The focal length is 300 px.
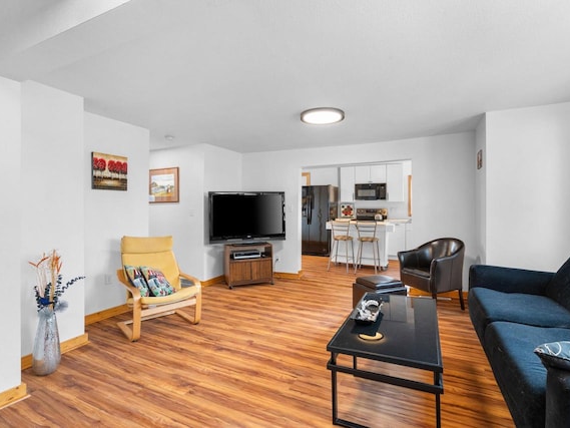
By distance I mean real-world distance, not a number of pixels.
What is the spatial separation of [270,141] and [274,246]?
6.33 ft

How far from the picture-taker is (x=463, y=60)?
2.13 m

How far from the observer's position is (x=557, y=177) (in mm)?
3061

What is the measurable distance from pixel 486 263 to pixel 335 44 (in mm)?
2876

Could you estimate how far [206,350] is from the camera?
2.67 meters

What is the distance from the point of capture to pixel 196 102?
2994 mm

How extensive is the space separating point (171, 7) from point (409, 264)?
3929mm

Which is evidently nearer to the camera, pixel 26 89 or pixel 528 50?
pixel 528 50

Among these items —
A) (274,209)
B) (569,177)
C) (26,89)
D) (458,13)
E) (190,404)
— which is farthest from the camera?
(274,209)

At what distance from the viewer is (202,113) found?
3.34 meters

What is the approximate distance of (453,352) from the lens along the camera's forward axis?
2.59 meters

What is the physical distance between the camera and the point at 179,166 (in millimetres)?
5083

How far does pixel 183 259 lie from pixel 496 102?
4.74 m

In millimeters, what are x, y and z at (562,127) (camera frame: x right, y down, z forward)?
(2818, -875, 3039)

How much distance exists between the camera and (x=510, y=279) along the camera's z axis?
8.97 feet

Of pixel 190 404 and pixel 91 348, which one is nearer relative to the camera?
pixel 190 404

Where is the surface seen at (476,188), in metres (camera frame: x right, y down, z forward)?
(2.57, -0.34, 4.02)

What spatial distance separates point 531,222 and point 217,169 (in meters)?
4.36

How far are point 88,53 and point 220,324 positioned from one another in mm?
2681

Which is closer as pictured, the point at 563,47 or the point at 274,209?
the point at 563,47

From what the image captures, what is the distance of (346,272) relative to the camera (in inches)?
237

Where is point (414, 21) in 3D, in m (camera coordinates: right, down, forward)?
(0.72, -1.08, 1.67)

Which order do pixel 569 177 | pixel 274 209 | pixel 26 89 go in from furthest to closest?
pixel 274 209 > pixel 569 177 > pixel 26 89
